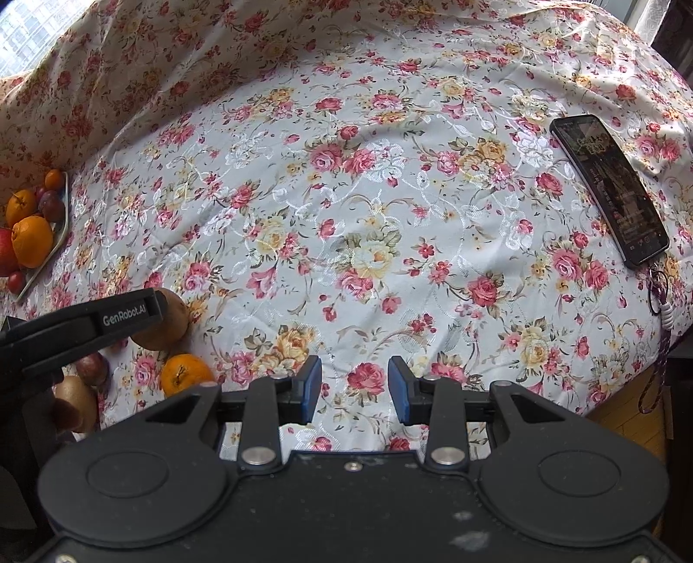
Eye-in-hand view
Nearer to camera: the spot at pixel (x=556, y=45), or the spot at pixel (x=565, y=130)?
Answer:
The spot at pixel (x=565, y=130).
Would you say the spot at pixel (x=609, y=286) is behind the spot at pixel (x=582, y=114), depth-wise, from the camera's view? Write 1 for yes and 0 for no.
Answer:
0
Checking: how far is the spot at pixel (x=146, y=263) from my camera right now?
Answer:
Approximately 25.6 centimeters.
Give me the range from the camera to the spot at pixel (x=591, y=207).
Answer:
Approximately 23.0 centimeters.
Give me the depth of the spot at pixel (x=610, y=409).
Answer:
Approximately 20.5 centimeters.
